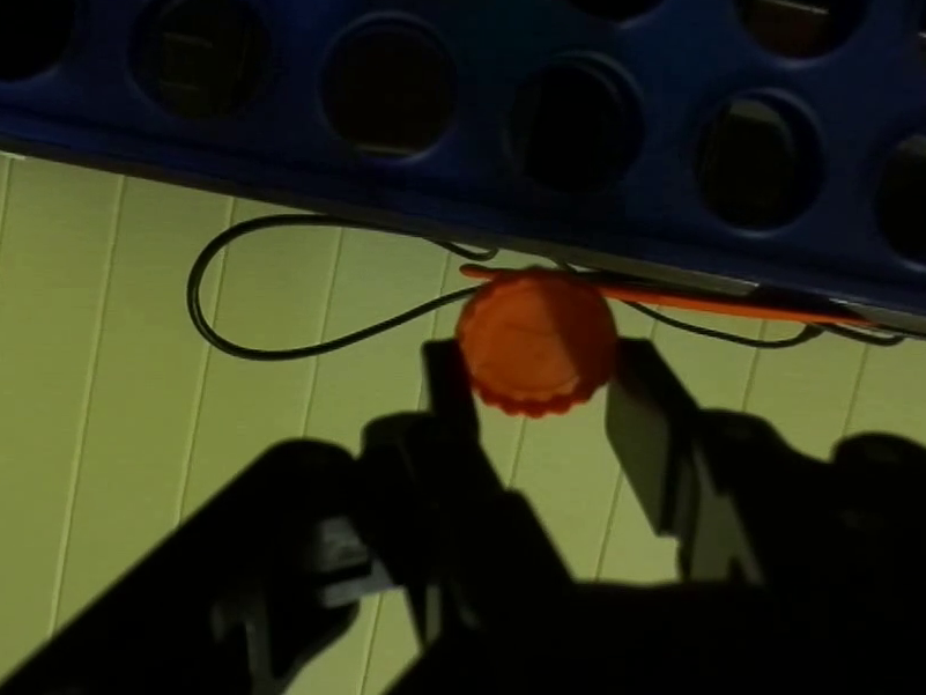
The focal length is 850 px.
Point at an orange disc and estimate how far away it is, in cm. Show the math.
Location: (536, 326)
Edge pixels: (467, 368), (611, 314)
Span in the image = sqrt((611 - 467)^2 + (368 - 314)^2) = 154 px
Physical span: about 2.9 cm
Depth = focal length * physical span / span in the image = 850 * 2.9 / 154 = 16.0 cm
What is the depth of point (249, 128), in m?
0.15
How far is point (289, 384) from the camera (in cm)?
65.7
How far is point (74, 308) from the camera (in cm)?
64.8
